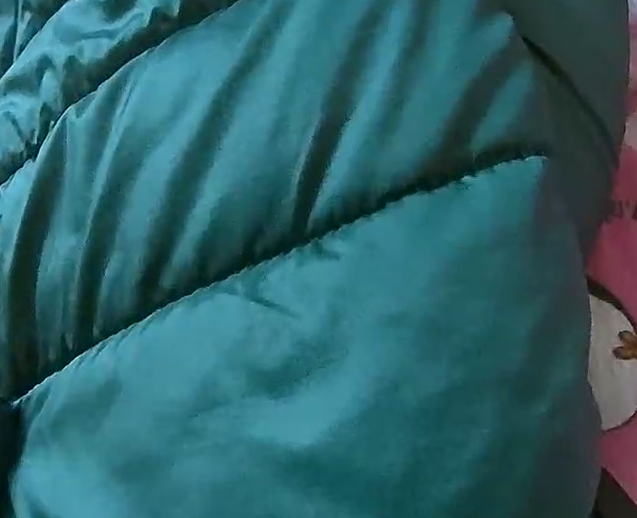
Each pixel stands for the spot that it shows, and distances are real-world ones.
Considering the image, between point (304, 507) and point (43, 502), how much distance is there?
0.05 metres

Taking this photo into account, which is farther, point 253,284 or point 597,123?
point 597,123

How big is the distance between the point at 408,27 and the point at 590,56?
0.05 m

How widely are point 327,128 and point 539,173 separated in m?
0.03

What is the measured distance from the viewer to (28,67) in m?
0.11

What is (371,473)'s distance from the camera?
6.6cm

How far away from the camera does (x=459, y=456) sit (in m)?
0.07

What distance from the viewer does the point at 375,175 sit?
0.250 ft

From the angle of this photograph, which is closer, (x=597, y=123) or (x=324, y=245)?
(x=324, y=245)

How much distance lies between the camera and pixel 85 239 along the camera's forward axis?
0.09 m

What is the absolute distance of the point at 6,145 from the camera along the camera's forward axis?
0.11 metres

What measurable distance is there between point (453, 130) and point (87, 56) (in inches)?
2.78

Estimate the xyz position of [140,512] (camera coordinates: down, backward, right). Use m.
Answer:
(0.038, -0.076, -0.026)

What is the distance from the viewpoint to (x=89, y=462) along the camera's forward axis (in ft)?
0.27

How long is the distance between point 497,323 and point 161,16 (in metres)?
0.08

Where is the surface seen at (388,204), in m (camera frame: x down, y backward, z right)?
(-0.007, -0.077, 0.010)

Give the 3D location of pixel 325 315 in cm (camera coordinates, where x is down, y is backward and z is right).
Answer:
(0.7, -7.4, 0.1)

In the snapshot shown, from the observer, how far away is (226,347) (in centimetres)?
7.8

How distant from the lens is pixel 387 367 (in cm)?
6.9

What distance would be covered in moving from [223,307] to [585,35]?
0.09 m
